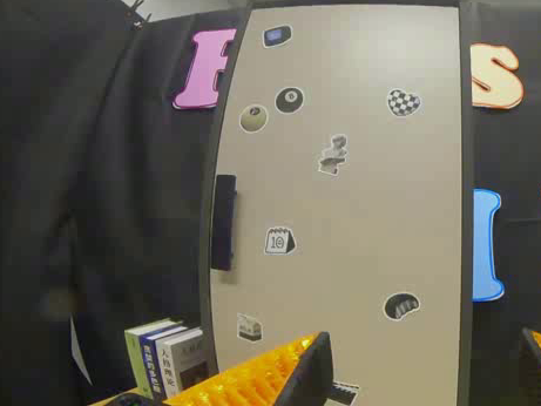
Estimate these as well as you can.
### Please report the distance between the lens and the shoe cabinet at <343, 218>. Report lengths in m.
0.490 m.

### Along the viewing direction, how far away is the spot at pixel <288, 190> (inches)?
About 20.5 in.

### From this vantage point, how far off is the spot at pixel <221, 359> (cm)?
It's about 52.6 cm away.

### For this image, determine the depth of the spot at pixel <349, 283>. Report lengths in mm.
About 478 mm.

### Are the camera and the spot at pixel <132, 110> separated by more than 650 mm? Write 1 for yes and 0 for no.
1

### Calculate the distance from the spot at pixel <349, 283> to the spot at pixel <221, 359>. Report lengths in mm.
Around 238 mm.

